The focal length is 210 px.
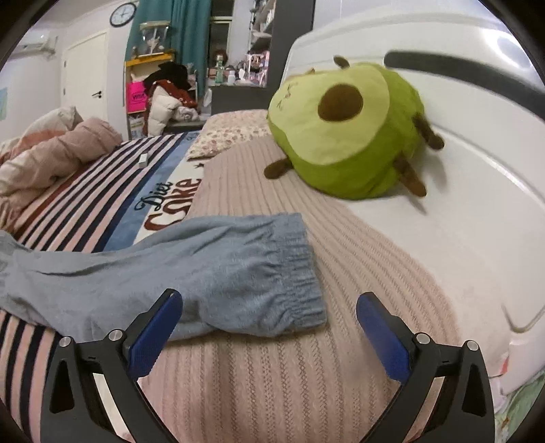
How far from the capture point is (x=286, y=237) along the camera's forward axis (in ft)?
0.511

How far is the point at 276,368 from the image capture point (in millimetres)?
118

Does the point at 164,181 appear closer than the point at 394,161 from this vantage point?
No

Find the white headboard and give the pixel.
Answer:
(460, 112)

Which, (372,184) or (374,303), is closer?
(374,303)

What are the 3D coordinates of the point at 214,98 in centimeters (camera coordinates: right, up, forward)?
(-32.1, 80.4, 105.9)

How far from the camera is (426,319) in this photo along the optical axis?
0.117m

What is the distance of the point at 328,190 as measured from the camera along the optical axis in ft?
1.069

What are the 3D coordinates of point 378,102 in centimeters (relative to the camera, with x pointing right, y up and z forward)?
(17.4, 20.3, 24.8)

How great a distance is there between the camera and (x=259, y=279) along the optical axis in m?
0.136

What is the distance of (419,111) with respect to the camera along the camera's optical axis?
233mm

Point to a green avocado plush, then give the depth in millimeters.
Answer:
(344,129), 286 millimeters

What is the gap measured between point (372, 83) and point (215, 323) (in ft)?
1.282

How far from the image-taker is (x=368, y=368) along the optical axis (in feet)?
0.349

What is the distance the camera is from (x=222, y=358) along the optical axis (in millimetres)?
125

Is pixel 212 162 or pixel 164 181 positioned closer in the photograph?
pixel 212 162

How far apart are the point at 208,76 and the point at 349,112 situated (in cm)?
268.8

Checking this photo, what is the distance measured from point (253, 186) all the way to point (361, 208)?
17.7 cm

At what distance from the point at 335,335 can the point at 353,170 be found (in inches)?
9.53

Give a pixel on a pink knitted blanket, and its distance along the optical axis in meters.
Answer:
(272, 375), 0.115 meters
